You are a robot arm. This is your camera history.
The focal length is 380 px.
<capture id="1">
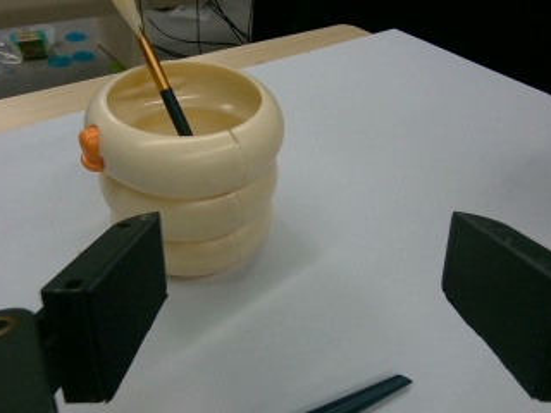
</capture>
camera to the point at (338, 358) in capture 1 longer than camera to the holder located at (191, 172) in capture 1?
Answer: Yes
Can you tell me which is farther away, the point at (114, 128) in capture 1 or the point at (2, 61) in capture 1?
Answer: The point at (2, 61) in capture 1
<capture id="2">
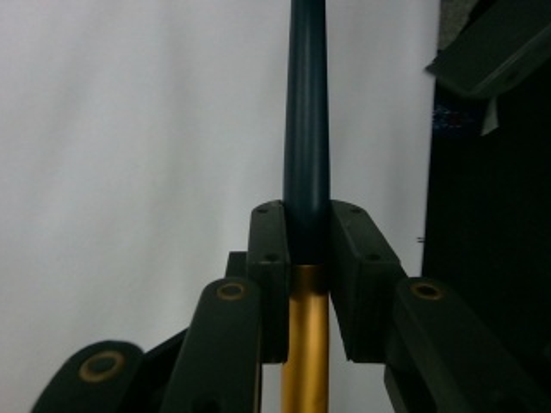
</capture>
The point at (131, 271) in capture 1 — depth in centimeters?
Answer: Approximately 7.9 cm
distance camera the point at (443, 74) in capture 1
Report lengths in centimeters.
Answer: Approximately 49.5 cm
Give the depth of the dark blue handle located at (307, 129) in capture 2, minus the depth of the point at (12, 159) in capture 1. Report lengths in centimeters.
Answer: -20.4 cm
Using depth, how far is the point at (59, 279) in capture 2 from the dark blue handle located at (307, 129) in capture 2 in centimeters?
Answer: Approximately 11.9 cm
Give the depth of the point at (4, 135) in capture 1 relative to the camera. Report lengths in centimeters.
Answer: Approximately 31.3 cm
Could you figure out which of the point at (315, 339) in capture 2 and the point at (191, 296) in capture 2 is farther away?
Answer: The point at (191, 296) in capture 2
